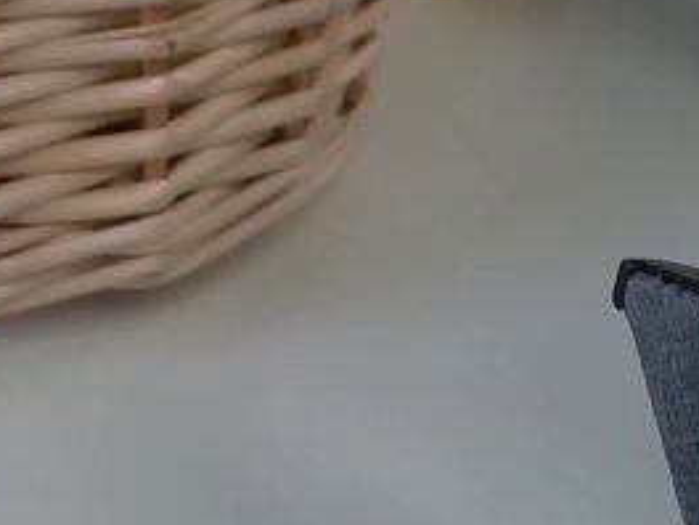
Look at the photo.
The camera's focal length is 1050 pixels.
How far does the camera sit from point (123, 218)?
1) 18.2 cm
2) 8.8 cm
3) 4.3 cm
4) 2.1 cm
1
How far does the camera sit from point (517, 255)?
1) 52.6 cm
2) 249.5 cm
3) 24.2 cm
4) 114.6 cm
3
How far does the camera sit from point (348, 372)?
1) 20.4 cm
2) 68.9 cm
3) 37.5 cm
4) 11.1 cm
1
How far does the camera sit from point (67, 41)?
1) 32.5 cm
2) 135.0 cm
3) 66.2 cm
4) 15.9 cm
4
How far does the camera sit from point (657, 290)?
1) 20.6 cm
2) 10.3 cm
2
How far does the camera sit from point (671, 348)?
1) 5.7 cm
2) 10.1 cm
2
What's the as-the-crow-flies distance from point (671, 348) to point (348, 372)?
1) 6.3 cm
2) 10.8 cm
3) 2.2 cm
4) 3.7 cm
2
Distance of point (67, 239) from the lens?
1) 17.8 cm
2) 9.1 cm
1
